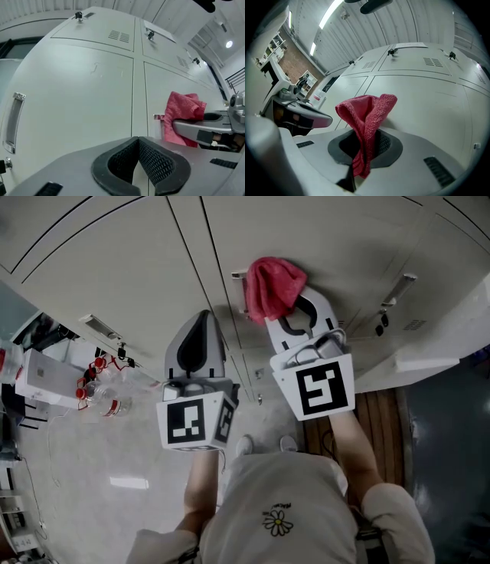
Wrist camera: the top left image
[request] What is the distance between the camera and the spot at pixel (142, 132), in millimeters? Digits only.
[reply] 132
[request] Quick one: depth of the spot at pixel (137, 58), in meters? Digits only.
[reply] 0.205
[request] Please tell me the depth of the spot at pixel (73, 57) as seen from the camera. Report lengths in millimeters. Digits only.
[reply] 161
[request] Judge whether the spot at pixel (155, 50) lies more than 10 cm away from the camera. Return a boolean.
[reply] True
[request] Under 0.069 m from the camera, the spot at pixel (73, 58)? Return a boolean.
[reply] False
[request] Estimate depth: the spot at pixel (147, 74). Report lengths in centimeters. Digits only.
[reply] 19.0
